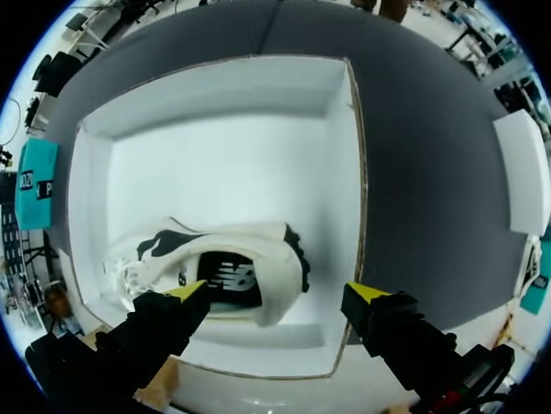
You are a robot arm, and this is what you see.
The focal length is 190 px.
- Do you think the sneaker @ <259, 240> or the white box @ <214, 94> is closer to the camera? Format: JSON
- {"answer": "sneaker"}
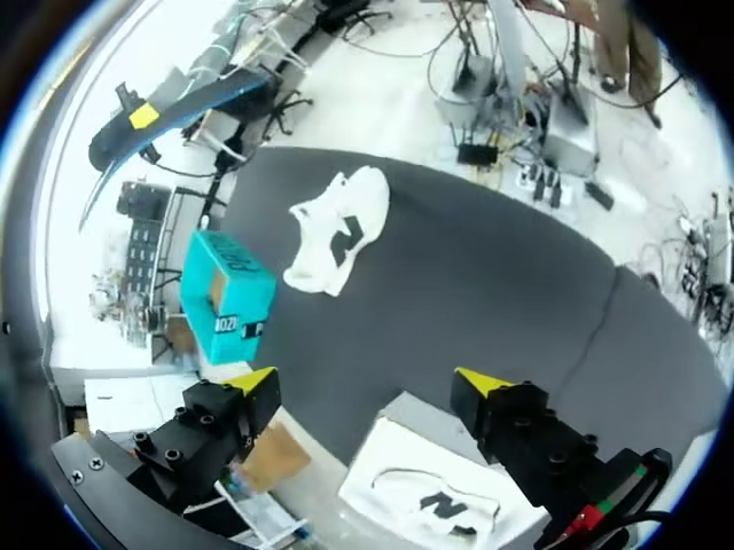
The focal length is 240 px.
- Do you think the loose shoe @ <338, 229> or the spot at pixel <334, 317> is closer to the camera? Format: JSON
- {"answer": "loose shoe @ <338, 229>"}
